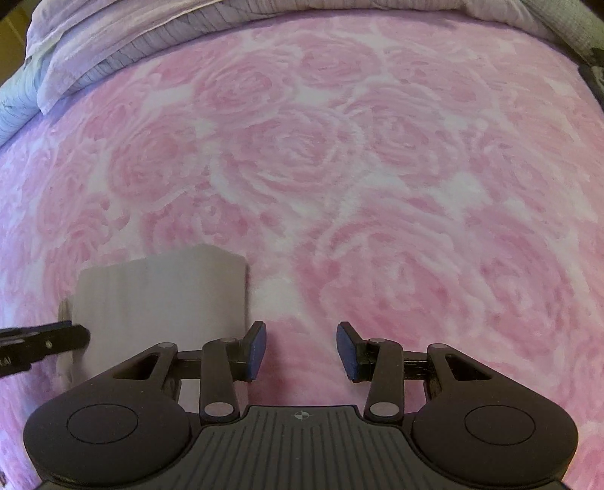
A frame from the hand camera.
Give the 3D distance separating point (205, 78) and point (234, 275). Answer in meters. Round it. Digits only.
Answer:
0.27
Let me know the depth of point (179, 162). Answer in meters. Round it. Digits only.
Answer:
0.24
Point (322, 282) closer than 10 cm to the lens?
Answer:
no
